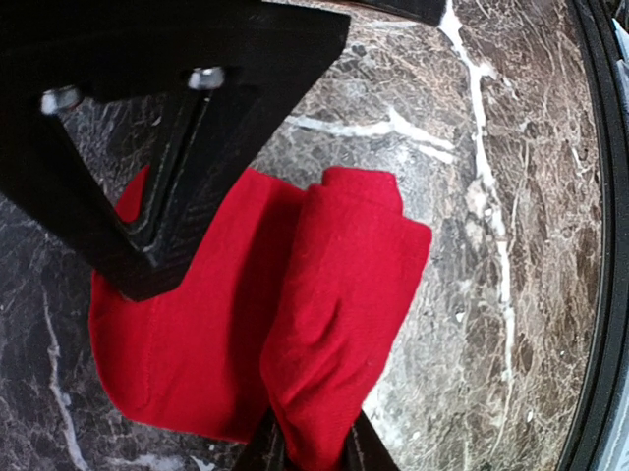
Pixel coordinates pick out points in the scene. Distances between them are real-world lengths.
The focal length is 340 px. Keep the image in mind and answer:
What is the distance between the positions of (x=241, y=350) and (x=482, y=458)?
0.116m

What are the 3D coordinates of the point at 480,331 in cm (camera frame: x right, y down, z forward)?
(6.6, 3.6, 11.4)

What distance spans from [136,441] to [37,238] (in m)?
0.075

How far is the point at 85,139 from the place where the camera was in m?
0.094

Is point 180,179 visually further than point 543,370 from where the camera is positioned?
No

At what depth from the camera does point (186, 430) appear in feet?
0.262

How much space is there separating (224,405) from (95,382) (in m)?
0.045

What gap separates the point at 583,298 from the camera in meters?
0.128

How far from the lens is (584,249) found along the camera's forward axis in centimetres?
13.1

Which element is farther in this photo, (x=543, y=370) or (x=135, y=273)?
(x=543, y=370)

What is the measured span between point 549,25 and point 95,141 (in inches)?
10.03

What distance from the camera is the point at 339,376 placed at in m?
0.069

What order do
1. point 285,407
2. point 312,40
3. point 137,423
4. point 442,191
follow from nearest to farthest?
1. point 312,40
2. point 285,407
3. point 137,423
4. point 442,191

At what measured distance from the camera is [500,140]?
4.91 inches

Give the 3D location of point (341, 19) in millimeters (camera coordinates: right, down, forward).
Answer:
(6, -35, 47)

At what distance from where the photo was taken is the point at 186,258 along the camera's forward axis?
0.258ft

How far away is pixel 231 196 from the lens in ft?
0.294
